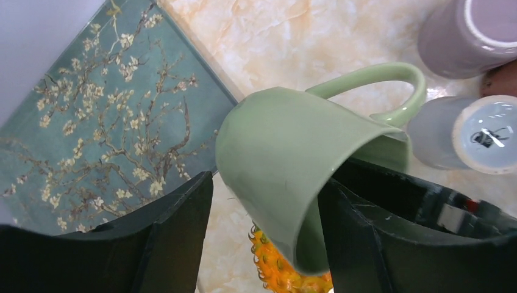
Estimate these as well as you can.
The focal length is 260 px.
<question>Tell me how far into the scene the floral-patterned box seen at x=91, y=122 sits, measured from the camera. Tell me briefly.</question>
<answer>42.4 centimetres or so.</answer>
<question>Quick sanity check: is the grey mug seen at x=464, y=130 closer than 30 centimetres to the end effector tips? Answer yes or no.</question>
<answer>Yes</answer>
<question>In 3D, how far are the fingertips from the pale green mug seen at x=274, y=152? Tell me briefly.</question>
<answer>My estimate: 2.8 centimetres.</answer>
<question>Sideways distance, fingertips to the floral-patterned box seen at x=91, y=122? Answer in a sentence.</question>
<answer>My estimate is 27.8 centimetres left.</answer>
